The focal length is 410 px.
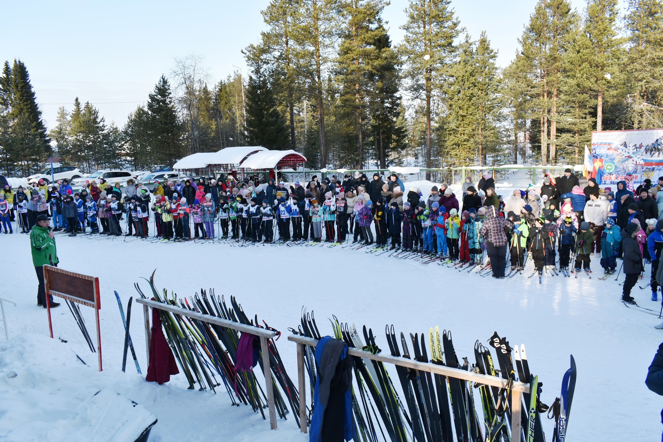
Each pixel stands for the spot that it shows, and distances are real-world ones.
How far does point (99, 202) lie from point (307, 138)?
2510 cm

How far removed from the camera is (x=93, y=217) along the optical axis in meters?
15.7

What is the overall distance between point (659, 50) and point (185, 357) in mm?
33497

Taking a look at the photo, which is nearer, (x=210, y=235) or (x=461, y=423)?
(x=461, y=423)

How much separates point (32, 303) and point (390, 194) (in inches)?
362

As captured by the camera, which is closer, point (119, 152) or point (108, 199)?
point (108, 199)

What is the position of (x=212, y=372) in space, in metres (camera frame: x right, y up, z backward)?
(-1.33, -1.69, -4.56)

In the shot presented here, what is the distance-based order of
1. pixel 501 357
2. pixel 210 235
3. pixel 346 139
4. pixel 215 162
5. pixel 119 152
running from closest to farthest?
pixel 501 357, pixel 210 235, pixel 215 162, pixel 346 139, pixel 119 152

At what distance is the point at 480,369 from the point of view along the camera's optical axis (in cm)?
274

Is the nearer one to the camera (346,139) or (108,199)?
(108,199)

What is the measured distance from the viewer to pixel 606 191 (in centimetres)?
971

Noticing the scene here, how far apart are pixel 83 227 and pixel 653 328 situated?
17925 mm

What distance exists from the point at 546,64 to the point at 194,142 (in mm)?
30879

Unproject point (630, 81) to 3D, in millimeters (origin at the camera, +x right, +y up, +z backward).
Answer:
(20244, 9460, -27656)

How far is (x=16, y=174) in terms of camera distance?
129ft

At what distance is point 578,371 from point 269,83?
3302 centimetres

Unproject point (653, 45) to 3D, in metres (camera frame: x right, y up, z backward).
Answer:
(21.39, 11.65, -27.16)

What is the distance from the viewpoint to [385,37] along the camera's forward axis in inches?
1195

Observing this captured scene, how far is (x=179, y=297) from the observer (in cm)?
809

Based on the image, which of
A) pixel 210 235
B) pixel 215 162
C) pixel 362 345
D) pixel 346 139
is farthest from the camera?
pixel 346 139

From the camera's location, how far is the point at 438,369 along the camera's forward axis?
111 inches

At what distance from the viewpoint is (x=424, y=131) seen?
4562 centimetres

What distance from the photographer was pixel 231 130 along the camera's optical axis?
50.6 metres
